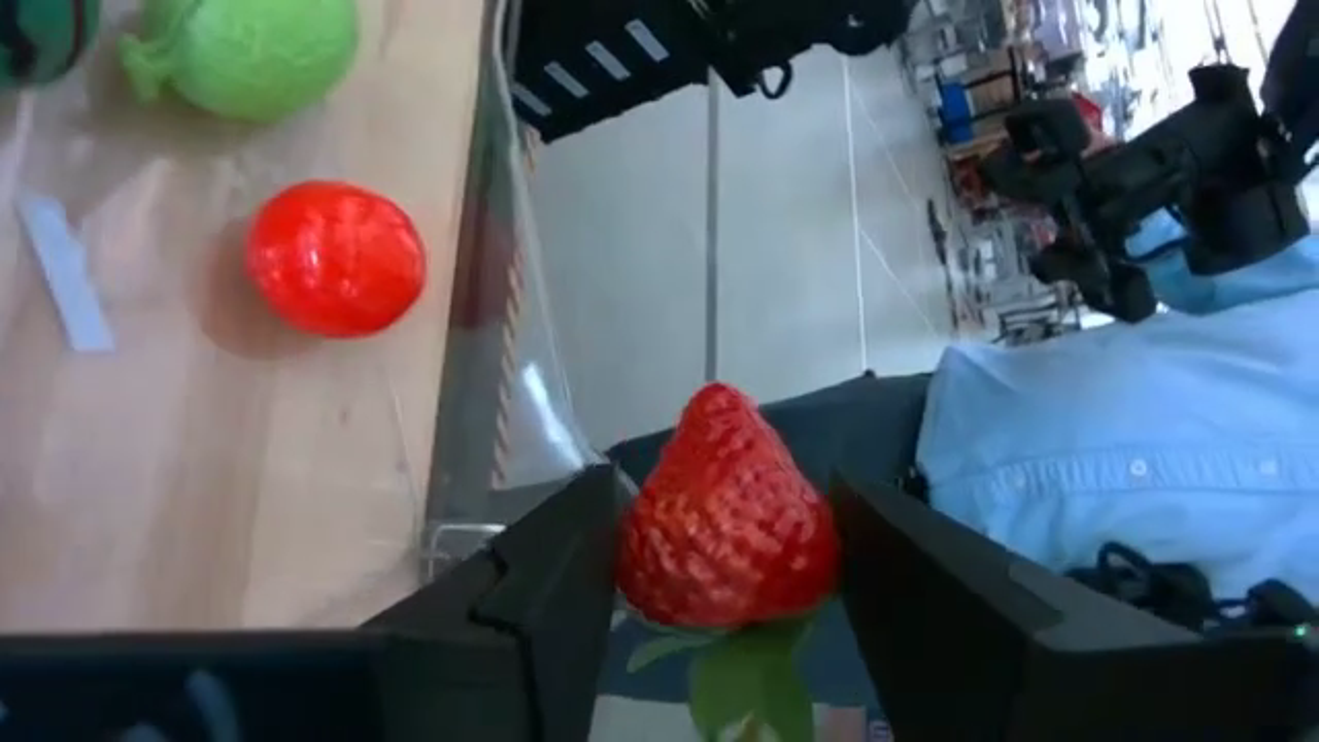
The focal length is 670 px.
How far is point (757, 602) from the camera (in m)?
0.090
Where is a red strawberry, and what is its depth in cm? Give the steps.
Position in the image: (730, 538)
Edge pixels: (626, 594), (796, 470)
Span in the image = √((796 - 626)² + (594 - 470)²) = 210 px
True span ≈ 3.1 cm
Depth = focal length × true span / span in the image = 670 × 3.1 / 210 = 9.9 cm
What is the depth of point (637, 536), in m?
0.095
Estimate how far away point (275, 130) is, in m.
0.245
